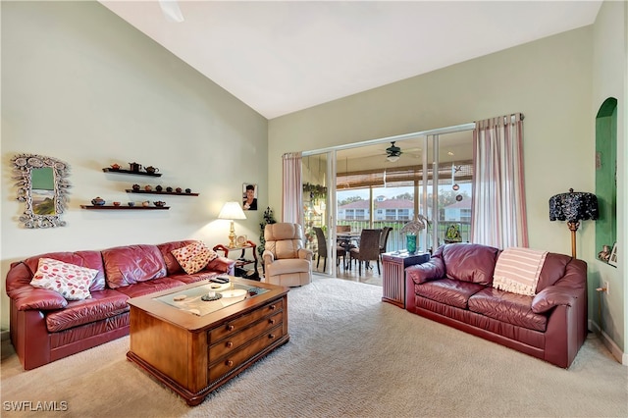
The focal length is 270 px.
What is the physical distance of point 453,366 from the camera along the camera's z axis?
7.31 feet

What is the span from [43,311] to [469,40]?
5318 mm

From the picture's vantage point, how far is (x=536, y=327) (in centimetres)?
233

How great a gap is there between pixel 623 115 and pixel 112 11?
5.80 meters

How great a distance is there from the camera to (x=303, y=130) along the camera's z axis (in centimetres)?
554

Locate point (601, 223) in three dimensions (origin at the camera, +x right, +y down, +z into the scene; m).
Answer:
(3.00, 0.15, 2.80)

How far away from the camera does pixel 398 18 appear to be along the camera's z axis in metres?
3.10

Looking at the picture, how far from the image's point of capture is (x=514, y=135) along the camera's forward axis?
11.1 feet

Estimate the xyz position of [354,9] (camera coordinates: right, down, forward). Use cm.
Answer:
(46, -225, 303)

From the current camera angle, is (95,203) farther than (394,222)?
No

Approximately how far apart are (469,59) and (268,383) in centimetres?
454

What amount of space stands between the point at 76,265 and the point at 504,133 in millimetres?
5334

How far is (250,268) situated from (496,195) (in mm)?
4495

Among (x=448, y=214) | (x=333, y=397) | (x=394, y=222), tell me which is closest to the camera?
(x=333, y=397)

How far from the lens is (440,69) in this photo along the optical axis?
3975 millimetres

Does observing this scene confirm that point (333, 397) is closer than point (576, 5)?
Yes

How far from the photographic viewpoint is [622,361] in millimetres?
2213

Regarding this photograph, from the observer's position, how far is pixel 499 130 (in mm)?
3475

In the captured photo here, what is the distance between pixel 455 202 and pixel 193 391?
12.6 ft

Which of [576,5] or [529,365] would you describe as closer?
[529,365]

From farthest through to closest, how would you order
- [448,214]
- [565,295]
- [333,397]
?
[448,214] > [565,295] > [333,397]

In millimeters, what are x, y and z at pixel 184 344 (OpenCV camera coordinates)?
(-896, 944, 1866)

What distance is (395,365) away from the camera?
2.25m
